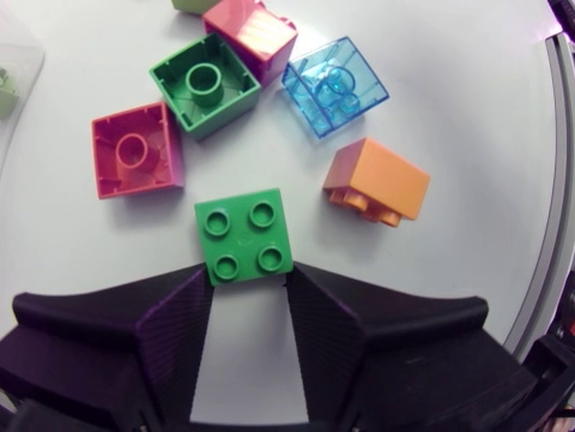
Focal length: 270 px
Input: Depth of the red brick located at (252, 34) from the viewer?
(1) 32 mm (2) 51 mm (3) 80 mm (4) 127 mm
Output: 3
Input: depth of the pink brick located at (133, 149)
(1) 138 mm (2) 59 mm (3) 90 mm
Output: 3
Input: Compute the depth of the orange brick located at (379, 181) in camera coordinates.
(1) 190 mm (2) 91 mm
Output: 2
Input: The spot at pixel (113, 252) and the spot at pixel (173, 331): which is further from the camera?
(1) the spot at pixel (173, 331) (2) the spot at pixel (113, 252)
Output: 2
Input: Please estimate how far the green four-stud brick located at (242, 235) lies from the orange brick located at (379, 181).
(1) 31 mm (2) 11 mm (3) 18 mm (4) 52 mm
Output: 4
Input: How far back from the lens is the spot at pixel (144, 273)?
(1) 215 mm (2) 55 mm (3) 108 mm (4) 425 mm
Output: 3
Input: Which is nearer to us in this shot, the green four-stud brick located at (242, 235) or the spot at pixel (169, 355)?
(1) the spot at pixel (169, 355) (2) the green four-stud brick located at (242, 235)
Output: 1
